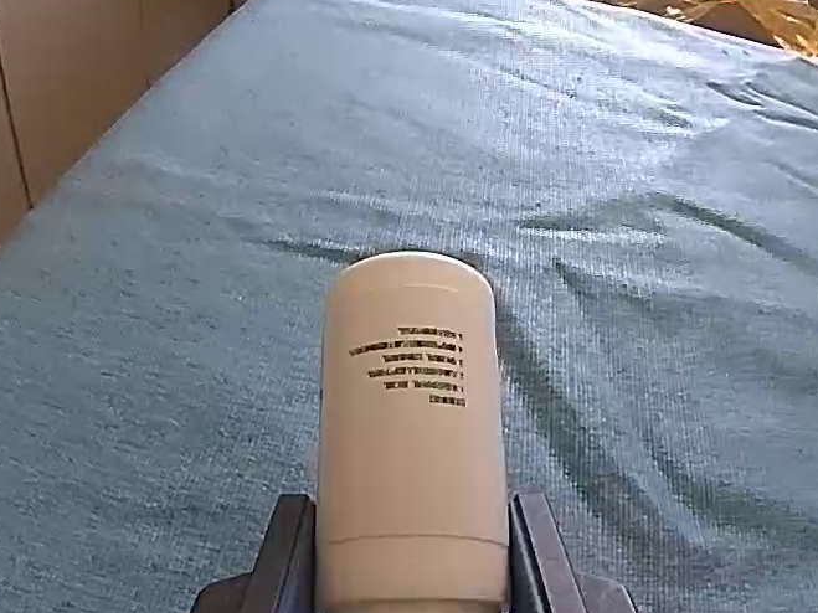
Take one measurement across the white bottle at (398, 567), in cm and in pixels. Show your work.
True size ≈ 2.8 cm
Edges: (318, 567), (508, 567)
Apparent size = 508 − 318 = 190 px
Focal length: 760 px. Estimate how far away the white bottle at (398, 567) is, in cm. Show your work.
Depth = focal length × true size / apparent size = 760 × 2.8 / 190 = 11.2 cm
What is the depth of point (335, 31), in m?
0.36
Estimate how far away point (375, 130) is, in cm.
29.1
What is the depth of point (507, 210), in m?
0.26
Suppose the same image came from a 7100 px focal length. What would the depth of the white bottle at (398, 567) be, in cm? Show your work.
Depth = focal length × true size / apparent size = 7100 × 2.8 / 190 = 104.6 cm
